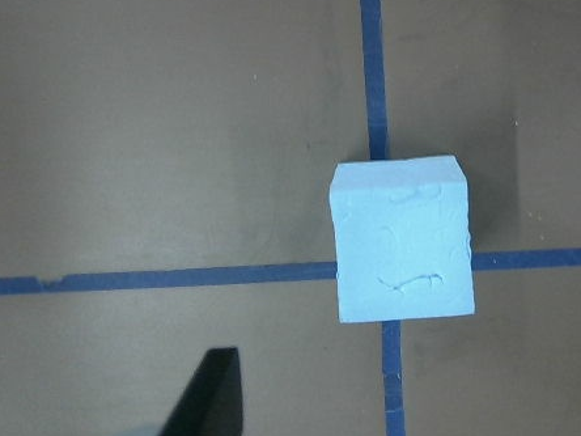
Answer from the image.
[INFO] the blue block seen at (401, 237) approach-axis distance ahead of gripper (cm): 10
